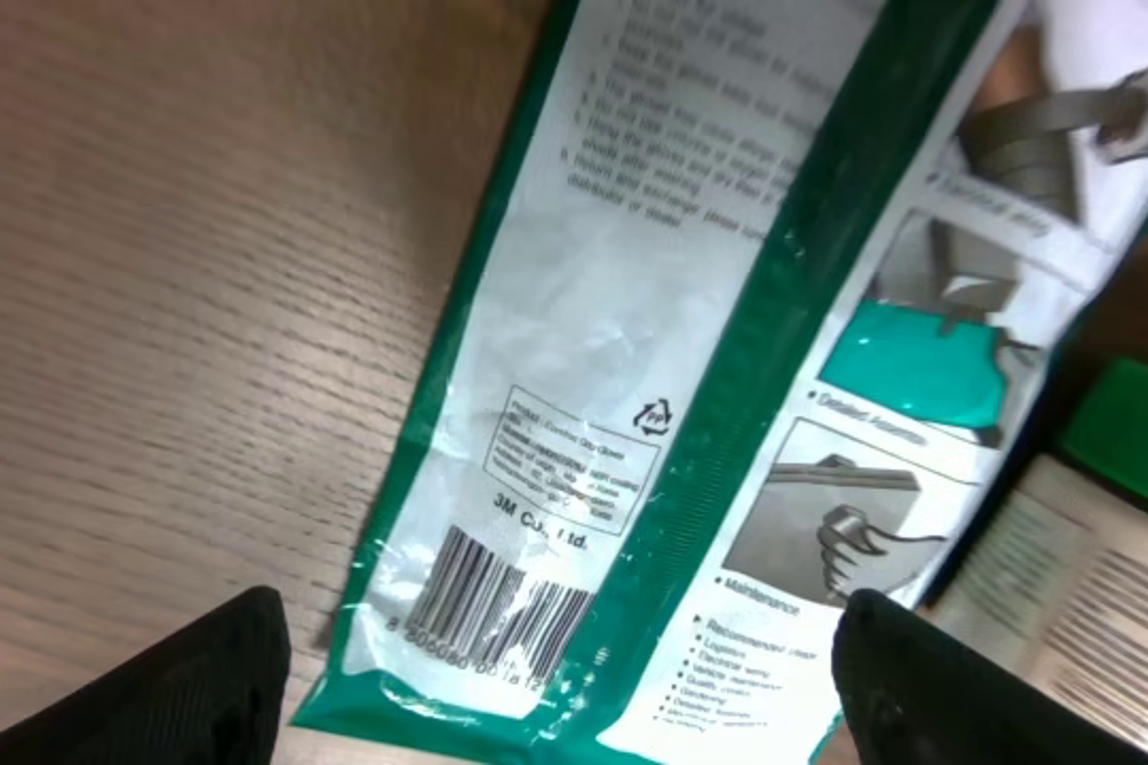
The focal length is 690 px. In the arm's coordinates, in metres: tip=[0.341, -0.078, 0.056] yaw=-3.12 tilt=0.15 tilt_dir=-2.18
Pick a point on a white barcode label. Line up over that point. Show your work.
White barcode label: pixel (496, 615)
Spot straight below the gripper: (528, 456)
Offset right in the image: about -0.008 m
Offset up in the image: about -0.040 m
Image right, in the arm's axes = (cos(yaw), sin(yaw)) = (cos(-3.12), sin(-3.12)) = (-1.000, -0.022)
Image up, in the arm's axes = (-sin(yaw), cos(yaw)) = (0.022, -1.000)
Move = offset right * image right + offset up * image up = -0.008 * (-1.000, -0.022) + (-0.040) * (0.022, -1.000) = (0.007, 0.040) m
New position = tip + move = (0.341, -0.078) + (0.007, 0.040) = (0.348, -0.038) m
Distance to move = sqrt(0.007^2 + 0.040^2) = 0.041 m
Lined up already (within 0.02 m)? 0.041 >= 0.02, so no
